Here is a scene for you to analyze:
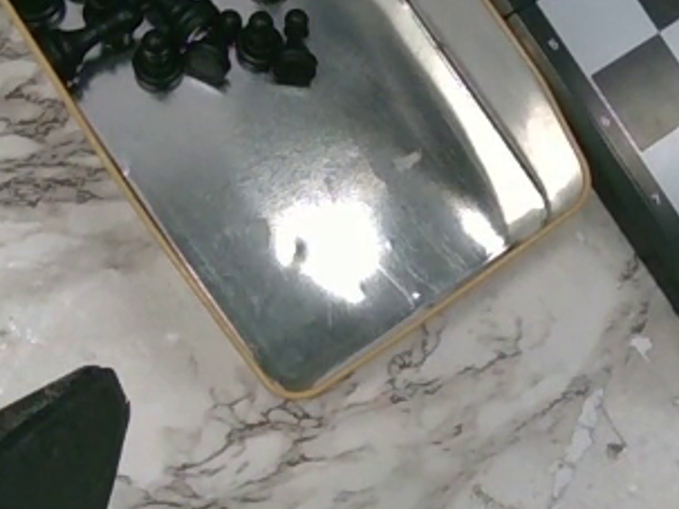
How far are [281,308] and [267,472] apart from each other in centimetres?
5.2

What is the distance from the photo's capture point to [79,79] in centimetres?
32.4

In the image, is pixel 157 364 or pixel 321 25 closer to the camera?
pixel 157 364

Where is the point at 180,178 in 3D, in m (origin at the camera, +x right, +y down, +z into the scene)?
(-0.050, -0.025, 0.324)

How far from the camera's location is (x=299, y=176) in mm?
329

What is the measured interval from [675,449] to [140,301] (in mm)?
188

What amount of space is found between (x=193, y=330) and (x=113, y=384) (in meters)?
0.168

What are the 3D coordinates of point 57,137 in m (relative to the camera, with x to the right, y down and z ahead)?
(-0.089, -0.037, 0.325)

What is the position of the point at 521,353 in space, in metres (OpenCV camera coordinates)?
(0.063, 0.034, 0.327)

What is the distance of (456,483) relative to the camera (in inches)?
12.55

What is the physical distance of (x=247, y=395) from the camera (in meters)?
0.318

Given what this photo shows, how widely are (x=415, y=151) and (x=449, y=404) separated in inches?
3.41

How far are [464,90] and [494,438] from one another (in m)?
0.120

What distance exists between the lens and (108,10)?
1.035 ft

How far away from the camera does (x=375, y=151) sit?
332 mm

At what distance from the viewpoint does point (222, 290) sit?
0.320m

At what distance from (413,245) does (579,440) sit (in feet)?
0.287

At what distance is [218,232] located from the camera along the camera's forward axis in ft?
1.058

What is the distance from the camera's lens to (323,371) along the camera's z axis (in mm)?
319
